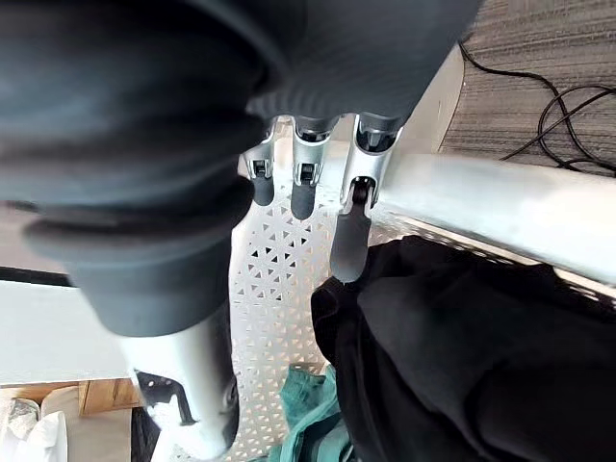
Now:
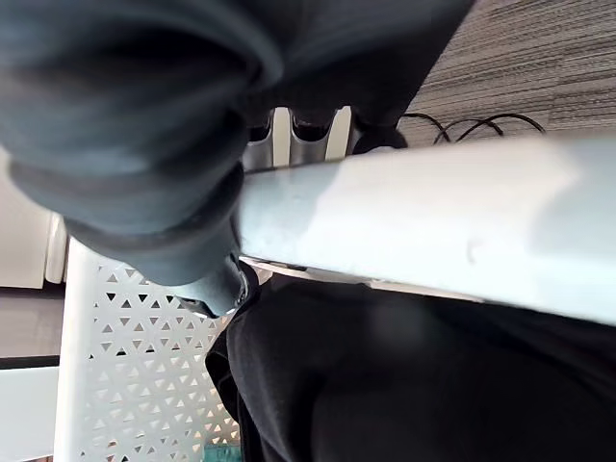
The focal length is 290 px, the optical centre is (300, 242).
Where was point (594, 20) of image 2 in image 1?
out of view
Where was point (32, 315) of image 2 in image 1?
hidden
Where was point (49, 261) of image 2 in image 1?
hidden
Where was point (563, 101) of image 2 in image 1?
out of view
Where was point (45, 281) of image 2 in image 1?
hidden
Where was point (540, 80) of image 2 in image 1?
out of view
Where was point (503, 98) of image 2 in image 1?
out of view
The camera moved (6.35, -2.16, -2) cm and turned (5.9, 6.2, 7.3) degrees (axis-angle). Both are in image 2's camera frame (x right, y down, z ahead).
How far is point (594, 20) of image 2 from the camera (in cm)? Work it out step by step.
In image 1: out of view, so can't triangulate
Depth ≈ 42.3 cm
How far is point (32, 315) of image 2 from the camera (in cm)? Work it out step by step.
In image 1: hidden, so can't triangulate
Depth ≈ 35.0 cm
